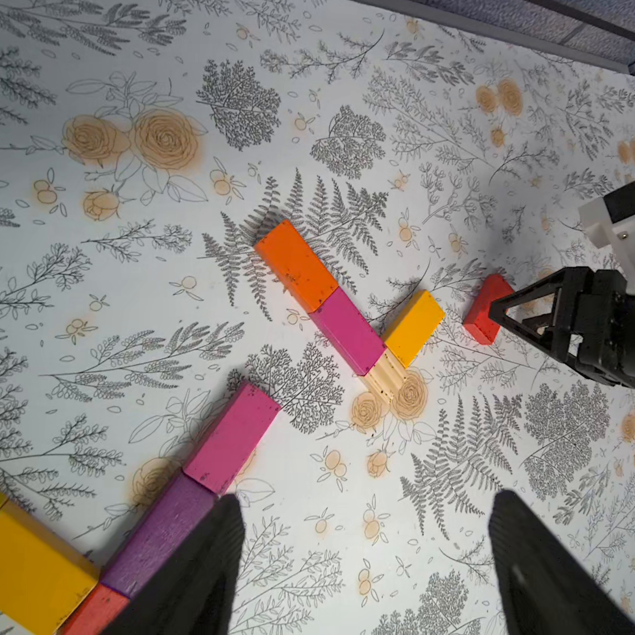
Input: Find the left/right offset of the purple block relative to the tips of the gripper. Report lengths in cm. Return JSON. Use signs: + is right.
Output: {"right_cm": -11.5}
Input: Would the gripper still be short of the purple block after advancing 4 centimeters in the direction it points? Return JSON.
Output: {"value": true}
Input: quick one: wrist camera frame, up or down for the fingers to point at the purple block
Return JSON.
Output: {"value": "down"}
